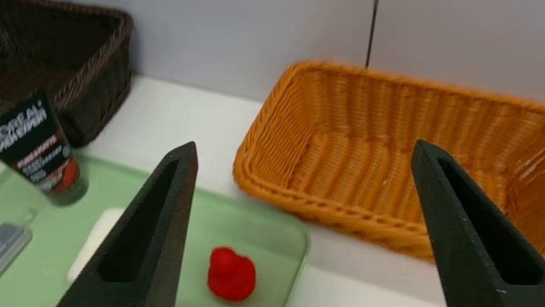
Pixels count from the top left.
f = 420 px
Q: Is the point at <170, 49> farther from the camera than the point at <242, 149>? Return a boolean.
A: true
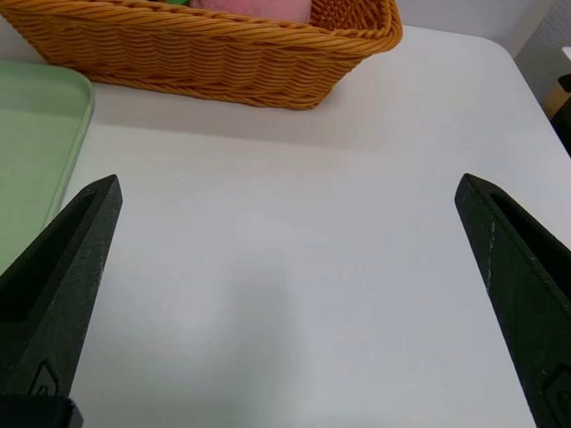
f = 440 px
Q: Is the point at <29, 371> farther from the camera than the point at <199, 426>? Return a boolean.
A: false
